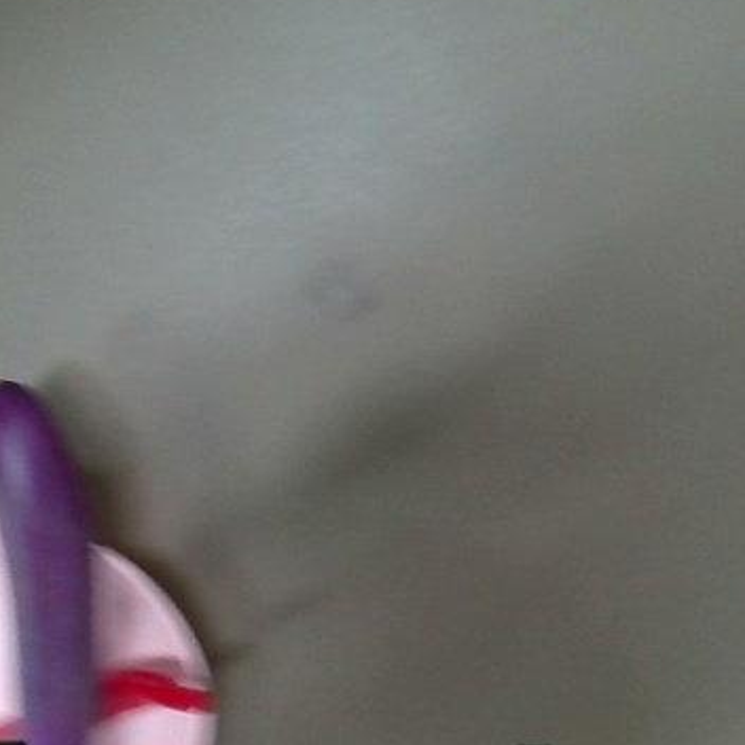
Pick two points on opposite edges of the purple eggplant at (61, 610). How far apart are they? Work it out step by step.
True size ≈ 3.2 cm
Edge pixels: (13, 617), (91, 606)
Apparent size = √((91 − 13)² + (617 − 606)²) = 79 px
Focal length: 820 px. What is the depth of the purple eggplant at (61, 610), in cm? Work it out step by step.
Distance from the camera = focal length × true size / apparent size = 820 × 3.2 / 79 = 33.2 cm
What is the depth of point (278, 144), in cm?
35.0
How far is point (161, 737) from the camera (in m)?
0.416
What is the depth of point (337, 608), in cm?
40.6
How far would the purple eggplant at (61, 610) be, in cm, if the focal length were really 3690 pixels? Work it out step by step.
Distance from the camera = focal length × true size / apparent size = 3690 × 3.2 / 79 = 149.5 cm
